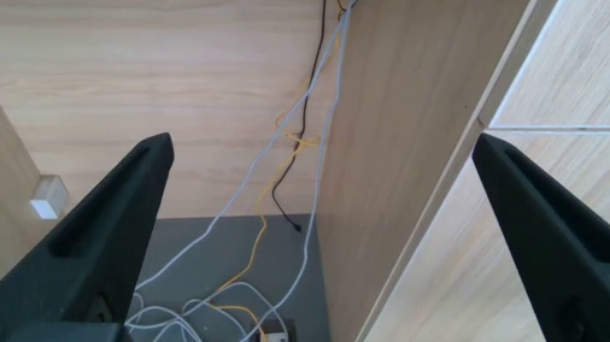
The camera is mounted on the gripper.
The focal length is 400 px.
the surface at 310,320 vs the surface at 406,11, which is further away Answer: The surface at 310,320.
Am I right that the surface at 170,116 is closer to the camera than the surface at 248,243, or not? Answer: yes
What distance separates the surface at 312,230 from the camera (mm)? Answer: 1151 millimetres.
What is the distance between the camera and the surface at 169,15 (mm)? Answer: About 707 millimetres.
